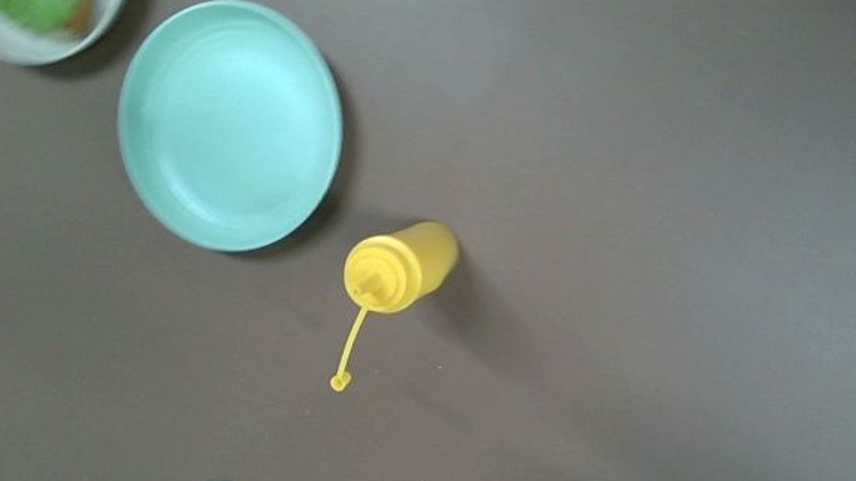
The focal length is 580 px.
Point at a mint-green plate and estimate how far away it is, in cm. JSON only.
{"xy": [228, 102], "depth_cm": 48.2}
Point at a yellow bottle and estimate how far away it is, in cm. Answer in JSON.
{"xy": [397, 268], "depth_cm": 32.4}
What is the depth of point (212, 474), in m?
0.552
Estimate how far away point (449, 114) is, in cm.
45.0
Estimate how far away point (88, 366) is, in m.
0.563
